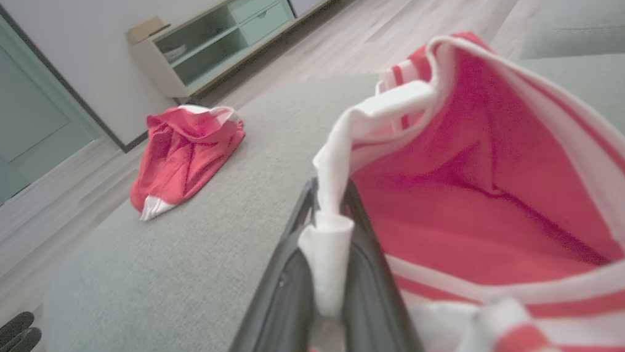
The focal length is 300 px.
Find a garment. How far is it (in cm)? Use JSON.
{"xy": [194, 133], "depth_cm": 37.4}
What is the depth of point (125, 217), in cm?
39.1
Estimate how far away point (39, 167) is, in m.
2.28
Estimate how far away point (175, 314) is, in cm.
22.1
